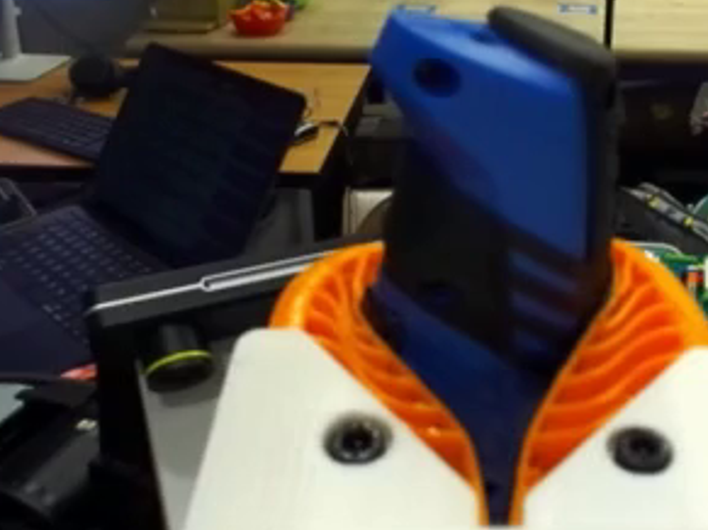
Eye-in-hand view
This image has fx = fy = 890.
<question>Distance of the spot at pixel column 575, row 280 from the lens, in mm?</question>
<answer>114 millimeters</answer>
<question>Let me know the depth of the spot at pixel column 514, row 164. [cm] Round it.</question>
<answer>11 centimeters</answer>
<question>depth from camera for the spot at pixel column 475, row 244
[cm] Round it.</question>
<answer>12 centimeters</answer>
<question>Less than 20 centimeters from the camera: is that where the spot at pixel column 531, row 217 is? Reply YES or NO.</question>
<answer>YES</answer>
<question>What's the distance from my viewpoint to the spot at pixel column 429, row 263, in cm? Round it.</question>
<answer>12 centimeters</answer>
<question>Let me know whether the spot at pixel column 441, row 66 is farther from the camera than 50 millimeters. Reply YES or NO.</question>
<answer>YES</answer>
